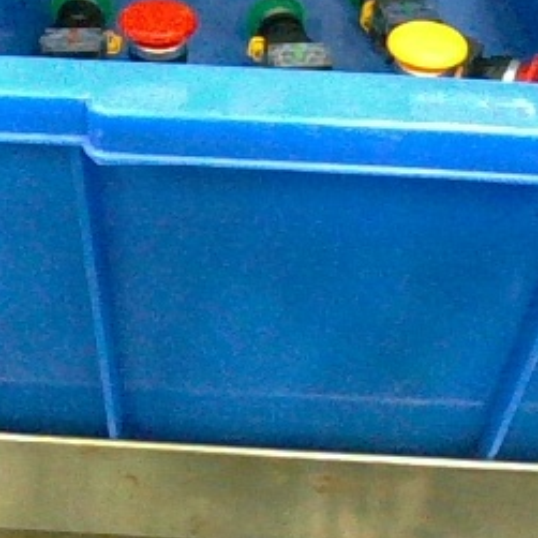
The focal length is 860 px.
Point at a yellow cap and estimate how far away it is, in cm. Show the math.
Location: (423, 48)
Edges: (386, 43), (467, 52)
Apparent size = sqrt((467 - 386)^2 + (52 - 43)^2) = 81 px
True size ≈ 4.7 cm
Distance = focal length * true size / apparent size = 860 * 4.7 / 81 = 49.9 cm
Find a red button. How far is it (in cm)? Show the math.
Location: (157, 22)
Edges: (118, 23), (198, 23)
Apparent size = 198 - 118 = 80 px
True size ≈ 4.7 cm
Distance = focal length * true size / apparent size = 860 * 4.7 / 80 = 50.5 cm
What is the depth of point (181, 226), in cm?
22.9
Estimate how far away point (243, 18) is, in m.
0.57
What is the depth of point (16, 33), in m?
0.48
